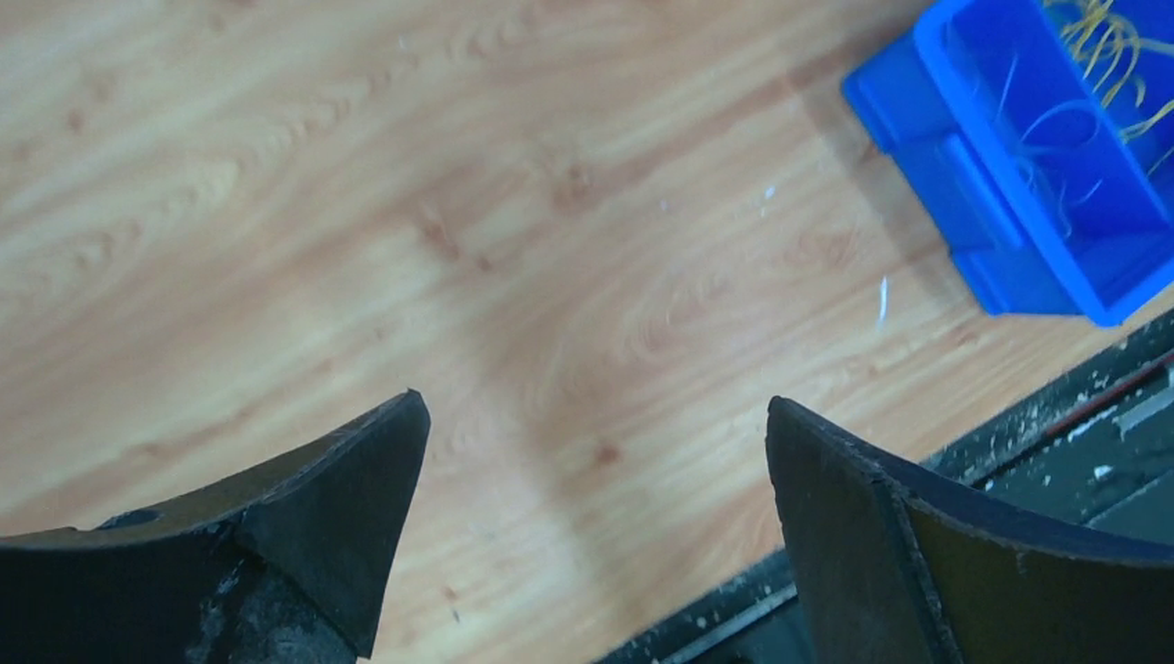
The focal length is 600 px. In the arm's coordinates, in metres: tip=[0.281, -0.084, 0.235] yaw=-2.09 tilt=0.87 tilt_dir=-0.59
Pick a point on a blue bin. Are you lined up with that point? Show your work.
Blue bin: pixel (972, 152)
Spot straight below the gripper: (563, 358)
Gap right in the picture ~ 0.215 m
Gap up in the picture ~ 0.116 m
Picture right, in the arm's axes = (cos(yaw), sin(yaw)) = (cos(-2.09), sin(-2.09)) = (-0.496, -0.868)
Picture up, in the arm's axes = (-sin(yaw), cos(yaw)) = (0.868, -0.496)
Move = gap right * picture right + gap up * picture up = 0.215 * (-0.496, -0.868) + 0.116 * (0.868, -0.496) = (-0.006, -0.244) m
New position = tip + move = (0.281, -0.084) + (-0.006, -0.244) = (0.275, -0.328) m
Length of the move = sqrt((-0.006)**2 + (-0.244)**2) = 0.244 m
Lined up (within 0.02 m)? 0.244 >= 0.02, so no
